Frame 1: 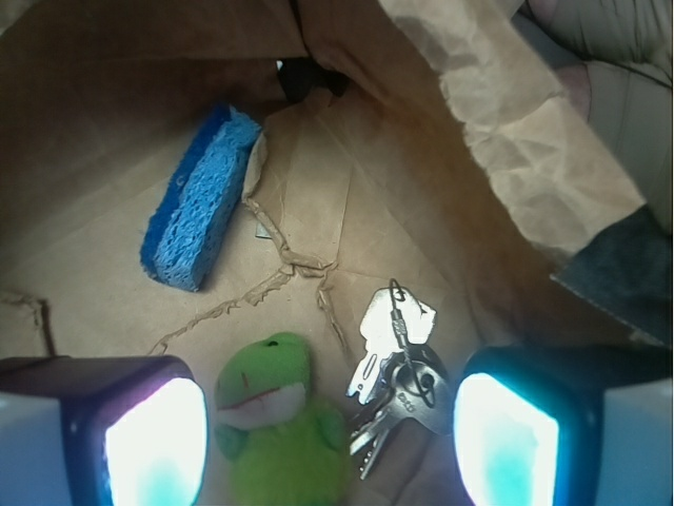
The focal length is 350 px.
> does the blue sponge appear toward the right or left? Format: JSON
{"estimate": "left"}
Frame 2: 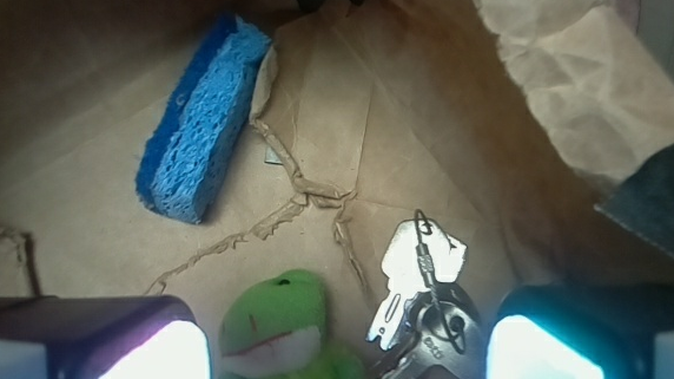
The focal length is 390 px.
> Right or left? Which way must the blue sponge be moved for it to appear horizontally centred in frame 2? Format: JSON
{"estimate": "right"}
